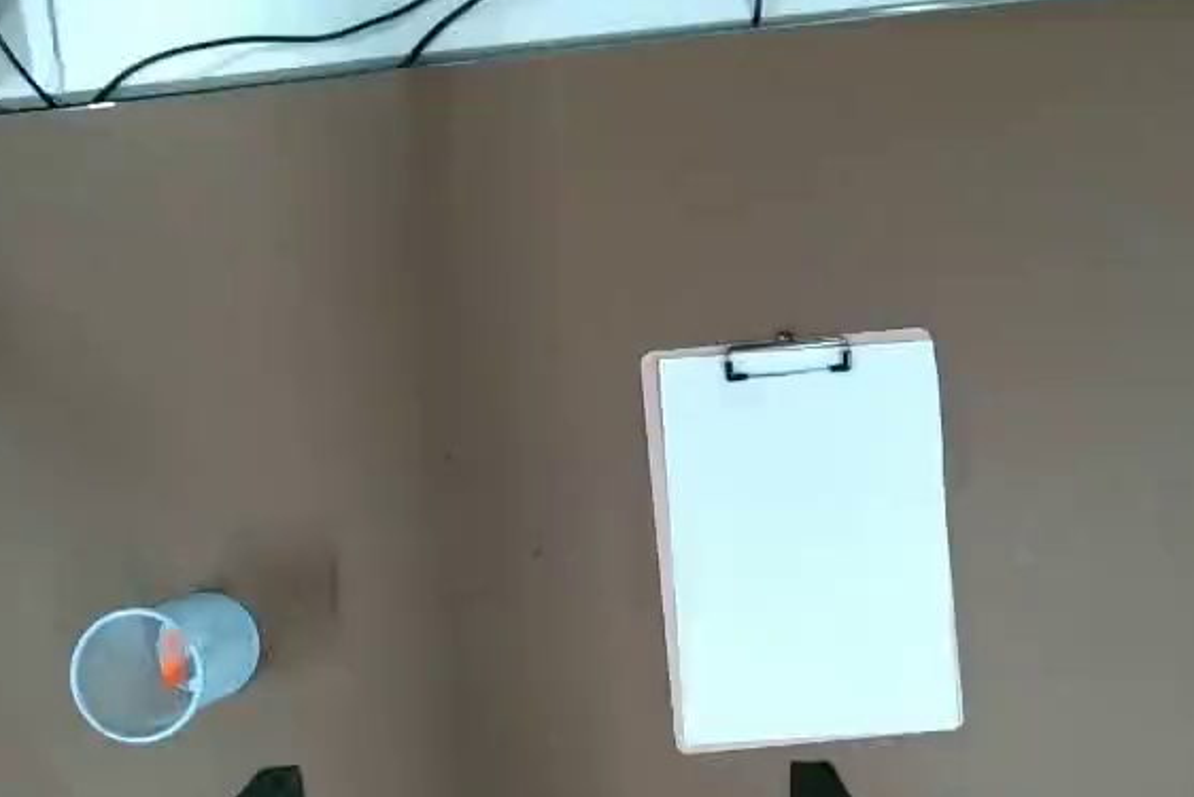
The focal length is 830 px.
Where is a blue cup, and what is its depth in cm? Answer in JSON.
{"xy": [234, 640], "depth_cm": 60.2}
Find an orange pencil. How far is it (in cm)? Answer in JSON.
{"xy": [171, 657], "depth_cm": 58.6}
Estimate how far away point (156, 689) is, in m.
0.592
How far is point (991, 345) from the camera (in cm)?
63.0
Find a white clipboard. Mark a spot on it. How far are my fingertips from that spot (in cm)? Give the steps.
Where the fingertips would meet: at (554, 768), depth ≈ 15.6 cm
White clipboard: at (808, 564), depth ≈ 63.1 cm
Ahead = object depth - fingertip depth = 63.1 - 15.6 = 47.5 cm
Right of the fingertips ≈ 16.8 cm
Down from the fingertips ≈ 1.0 cm
Total distance = sqrt(ahead^2 + right^2 + down^2) = sqrt(47.5^2 + 16.8^2 + 1.0^2) = 50.4 cm
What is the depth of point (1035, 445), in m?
0.629
